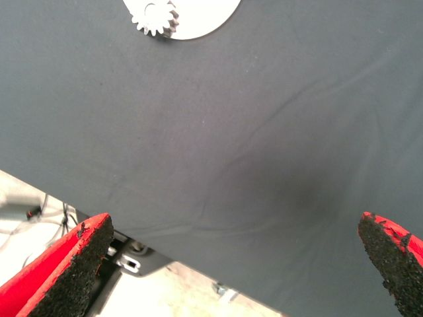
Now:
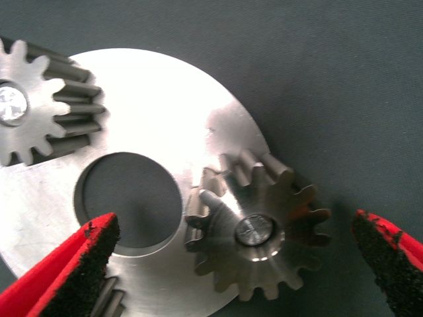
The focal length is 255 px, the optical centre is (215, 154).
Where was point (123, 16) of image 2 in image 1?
out of view
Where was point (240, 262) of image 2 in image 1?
out of view
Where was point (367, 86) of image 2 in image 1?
out of view
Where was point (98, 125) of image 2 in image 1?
out of view
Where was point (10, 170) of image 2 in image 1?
out of view
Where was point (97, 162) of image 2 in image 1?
out of view
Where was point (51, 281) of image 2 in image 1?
on the gripper
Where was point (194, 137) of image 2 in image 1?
out of view
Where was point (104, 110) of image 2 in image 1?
out of view
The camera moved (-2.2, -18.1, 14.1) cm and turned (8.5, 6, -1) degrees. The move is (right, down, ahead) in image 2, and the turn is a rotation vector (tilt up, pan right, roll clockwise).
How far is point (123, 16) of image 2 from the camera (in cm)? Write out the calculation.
Same point in image 1: out of view, so can't triangulate
Depth ≈ 11.0 cm
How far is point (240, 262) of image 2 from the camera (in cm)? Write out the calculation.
Same point in image 1: out of view, so can't triangulate
Depth ≈ 9.0 cm
